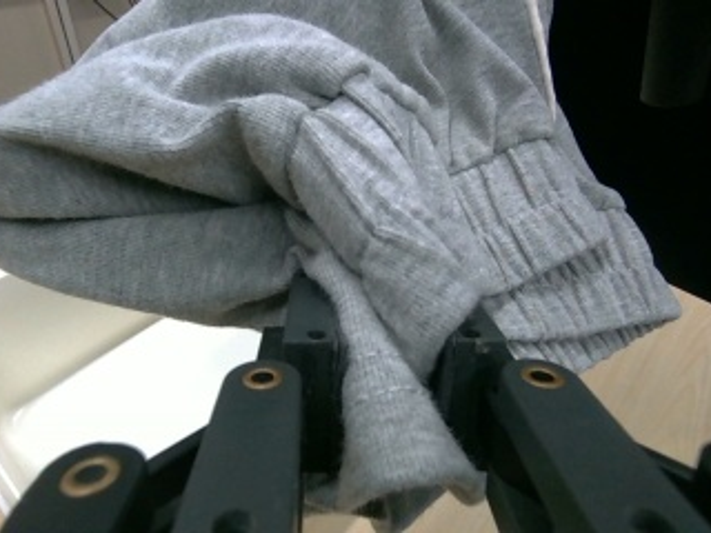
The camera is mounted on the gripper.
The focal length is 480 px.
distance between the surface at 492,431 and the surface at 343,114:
7 centimetres
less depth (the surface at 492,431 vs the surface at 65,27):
the surface at 492,431
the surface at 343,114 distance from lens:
10 centimetres
